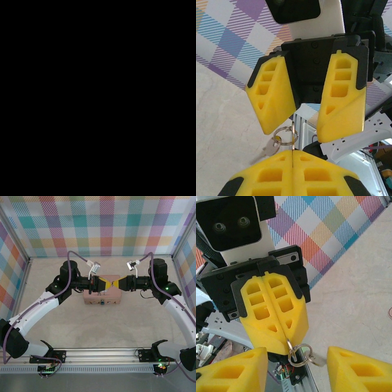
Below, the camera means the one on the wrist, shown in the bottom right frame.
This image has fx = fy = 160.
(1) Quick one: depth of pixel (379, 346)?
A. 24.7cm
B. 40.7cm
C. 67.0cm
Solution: B. 40.7cm
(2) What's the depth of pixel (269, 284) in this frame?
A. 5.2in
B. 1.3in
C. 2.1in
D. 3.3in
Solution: A. 5.2in
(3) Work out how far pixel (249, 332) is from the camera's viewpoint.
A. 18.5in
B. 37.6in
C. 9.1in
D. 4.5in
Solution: D. 4.5in
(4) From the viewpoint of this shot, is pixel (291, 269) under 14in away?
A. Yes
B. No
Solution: A. Yes
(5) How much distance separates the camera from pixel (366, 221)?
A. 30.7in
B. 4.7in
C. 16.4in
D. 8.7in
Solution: A. 30.7in
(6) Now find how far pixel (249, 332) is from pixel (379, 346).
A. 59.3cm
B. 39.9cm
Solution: B. 39.9cm
